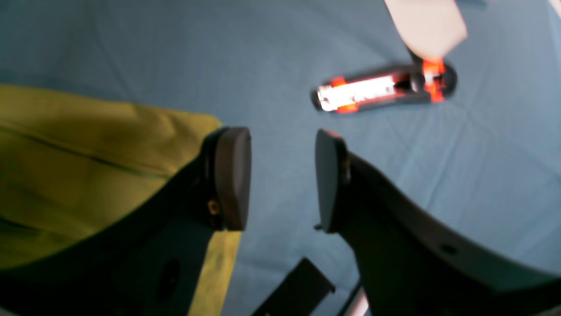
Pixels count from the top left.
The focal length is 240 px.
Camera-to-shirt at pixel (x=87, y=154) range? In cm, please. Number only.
18.4
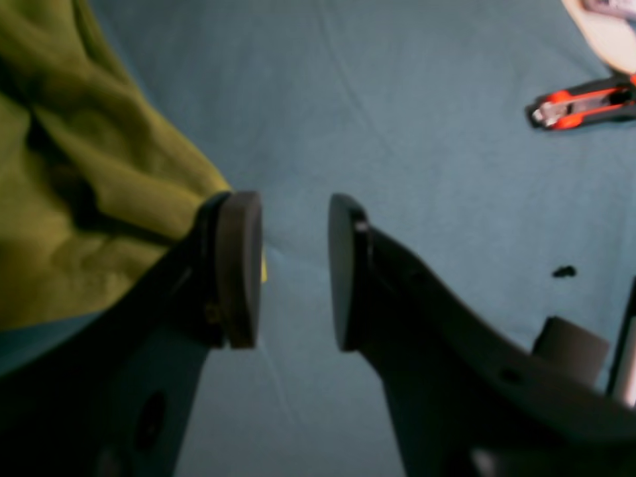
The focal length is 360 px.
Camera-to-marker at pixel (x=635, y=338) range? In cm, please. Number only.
32.1
